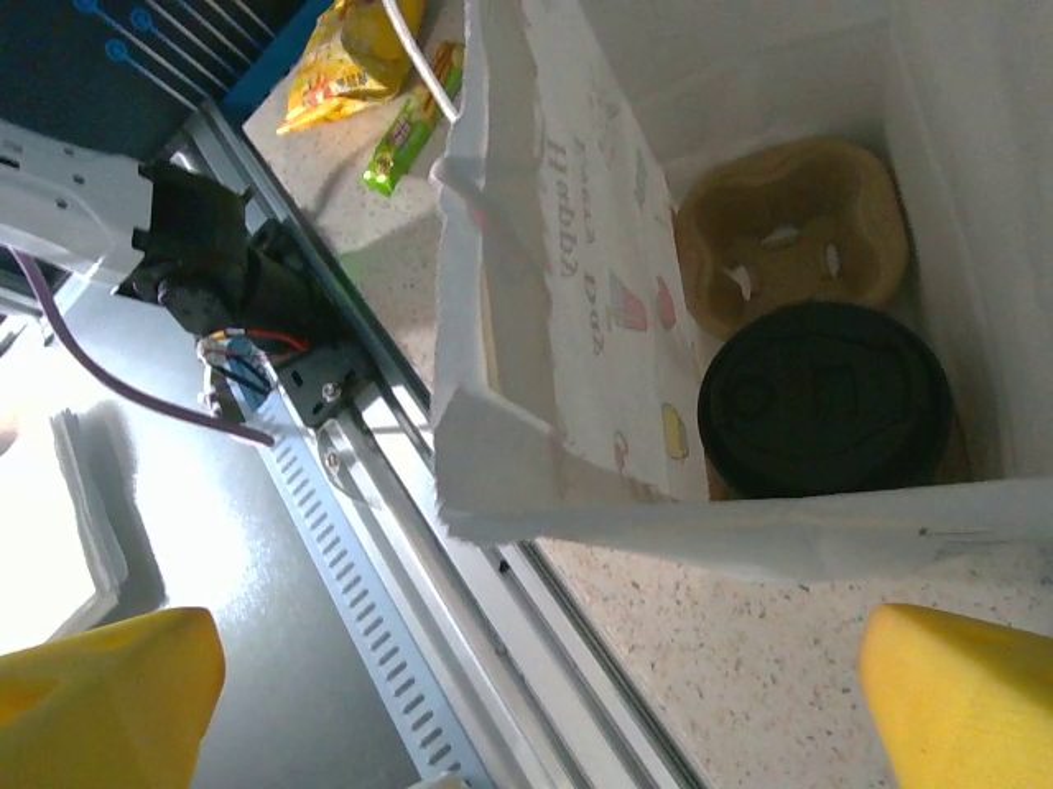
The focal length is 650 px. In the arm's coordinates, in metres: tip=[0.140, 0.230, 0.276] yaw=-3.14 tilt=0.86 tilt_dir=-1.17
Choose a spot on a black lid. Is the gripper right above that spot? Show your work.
Black lid: pixel (825, 401)
Going straight down, the gripper lands at: (751, 617)
Gap right in the image ≈ 0.046 m
Gap up in the image ≈ 0.075 m
Image right, in the arm's axes = (cos(yaw), sin(yaw)) = (cos(-3.14), sin(-3.14)) = (-1.000, -0.002)
Image up, in the arm's axes = (-sin(yaw), cos(yaw)) = (0.002, -1.000)
Move = gap right × image right + gap up × image up = 0.046 × (-1.000, -0.002) + 0.075 × (0.002, -1.000) = (-0.046, -0.075) m
New position = tip + move = (0.140, 0.230) + (-0.046, -0.075) = (0.094, 0.155) m
Distance to move = √((-0.046)² + (-0.075)²) = 0.088 m
Lined up (within 0.02 m)? 0.088 ≥ 0.02, so no
